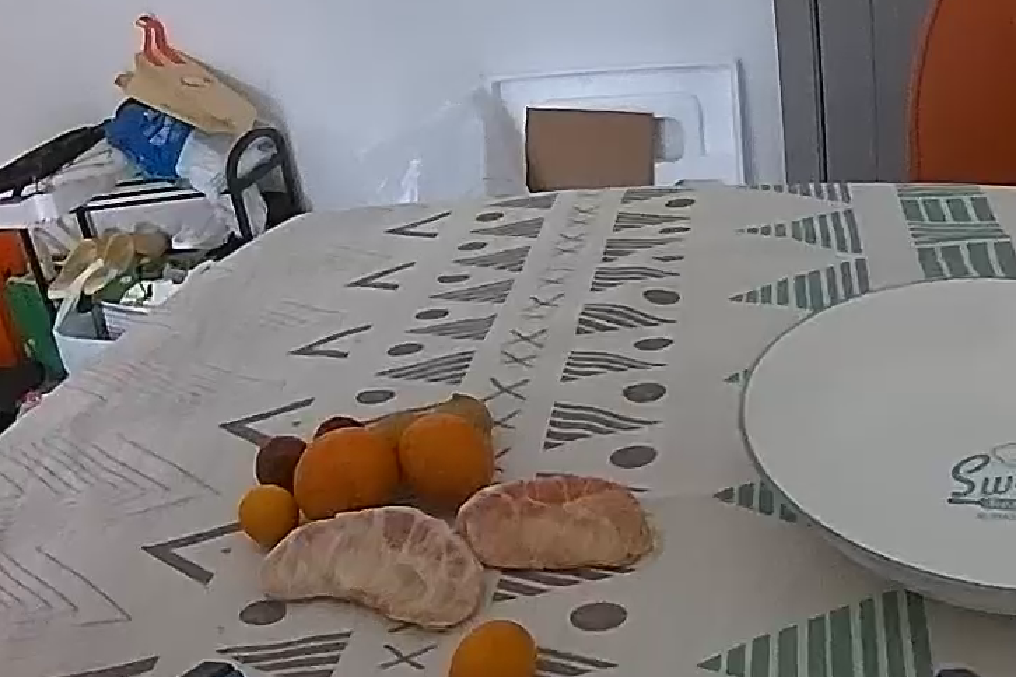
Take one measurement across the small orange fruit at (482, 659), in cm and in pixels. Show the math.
Physical size ~ 2.7 cm
Edge pixels: (451, 659), (536, 659)
Apparent size = 536 - 451 = 85 px
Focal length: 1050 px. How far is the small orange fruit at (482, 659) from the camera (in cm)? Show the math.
Distance from the camera = focal length * physical size / apparent size = 1050 * 2.7 / 85 = 33.4 cm
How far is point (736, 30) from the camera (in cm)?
174.4
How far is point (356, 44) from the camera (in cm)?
191.5
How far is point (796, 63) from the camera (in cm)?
174.5
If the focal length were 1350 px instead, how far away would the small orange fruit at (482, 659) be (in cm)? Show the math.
Distance from the camera = focal length * physical size / apparent size = 1350 * 2.7 / 85 = 42.9 cm
